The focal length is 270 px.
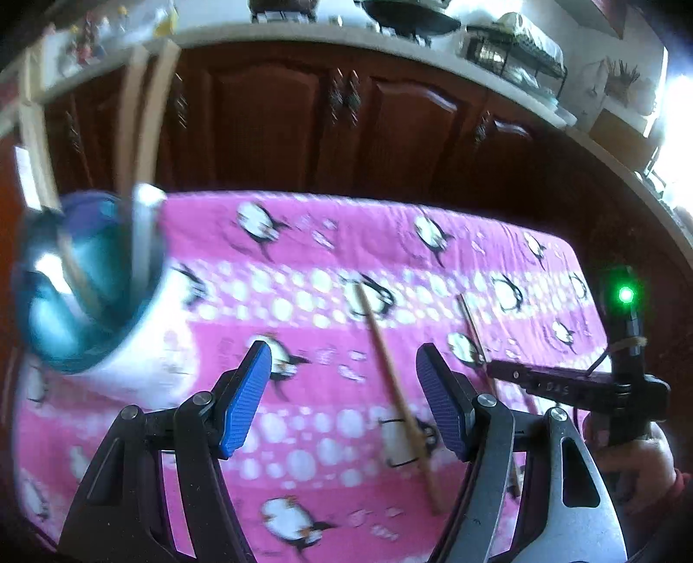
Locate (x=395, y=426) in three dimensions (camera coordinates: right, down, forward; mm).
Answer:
(43, 116, 191)

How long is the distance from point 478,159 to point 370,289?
2.362 ft

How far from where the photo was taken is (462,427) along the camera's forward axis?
0.068 m

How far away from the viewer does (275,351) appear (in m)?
0.217

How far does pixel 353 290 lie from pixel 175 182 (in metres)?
0.682

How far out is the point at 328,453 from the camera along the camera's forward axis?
0.171 meters

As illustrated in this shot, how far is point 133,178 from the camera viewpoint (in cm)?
11.6

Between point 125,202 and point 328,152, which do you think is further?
point 328,152

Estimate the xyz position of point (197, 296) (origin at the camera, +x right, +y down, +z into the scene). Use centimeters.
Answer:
(-14.2, 1.2, 23.3)

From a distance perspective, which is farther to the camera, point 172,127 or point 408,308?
point 172,127

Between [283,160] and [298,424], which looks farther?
[283,160]

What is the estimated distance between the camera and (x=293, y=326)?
0.235 meters

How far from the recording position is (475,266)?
30.0 cm

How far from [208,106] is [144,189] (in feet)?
1.903

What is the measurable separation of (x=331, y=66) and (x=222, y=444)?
68.5cm

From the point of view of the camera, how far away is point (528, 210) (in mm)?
854

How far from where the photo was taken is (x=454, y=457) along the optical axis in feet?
0.577

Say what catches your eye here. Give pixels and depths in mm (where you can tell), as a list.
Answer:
- cloth (302,242): 267 mm
- cup (86,280)
